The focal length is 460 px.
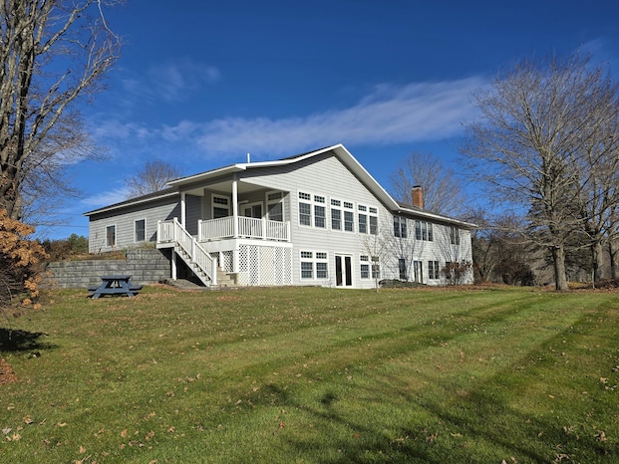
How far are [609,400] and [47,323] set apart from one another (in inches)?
374

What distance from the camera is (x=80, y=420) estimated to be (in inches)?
171

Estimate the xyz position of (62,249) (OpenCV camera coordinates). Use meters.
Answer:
(-12.12, 0.85, 22.38)

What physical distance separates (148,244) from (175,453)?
68.4 feet

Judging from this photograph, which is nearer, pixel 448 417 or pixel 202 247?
pixel 448 417

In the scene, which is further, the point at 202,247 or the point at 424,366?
the point at 202,247

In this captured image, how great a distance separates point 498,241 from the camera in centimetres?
3514

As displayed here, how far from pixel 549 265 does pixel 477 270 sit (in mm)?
9111

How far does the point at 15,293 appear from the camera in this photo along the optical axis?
229 inches

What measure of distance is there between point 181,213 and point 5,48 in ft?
38.6

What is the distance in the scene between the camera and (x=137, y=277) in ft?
60.6

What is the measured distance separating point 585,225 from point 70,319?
21331 millimetres

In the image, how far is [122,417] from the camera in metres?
4.38

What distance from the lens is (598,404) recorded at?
4.37 m

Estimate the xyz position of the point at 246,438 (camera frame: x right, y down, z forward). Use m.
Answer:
(-0.53, 1.74, 3.82)

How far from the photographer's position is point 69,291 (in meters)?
15.3

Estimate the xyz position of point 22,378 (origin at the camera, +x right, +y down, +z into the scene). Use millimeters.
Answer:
(-3528, 1806, 5605)

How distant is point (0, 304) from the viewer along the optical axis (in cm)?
558

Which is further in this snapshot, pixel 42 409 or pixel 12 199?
pixel 12 199

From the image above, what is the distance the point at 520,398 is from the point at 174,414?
3.43 meters

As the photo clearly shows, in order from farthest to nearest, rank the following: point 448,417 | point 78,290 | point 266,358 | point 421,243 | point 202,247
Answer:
point 421,243 → point 202,247 → point 78,290 → point 266,358 → point 448,417

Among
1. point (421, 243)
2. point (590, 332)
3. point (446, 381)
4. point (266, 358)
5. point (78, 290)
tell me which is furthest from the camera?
point (421, 243)

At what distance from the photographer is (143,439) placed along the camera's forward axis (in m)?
3.91
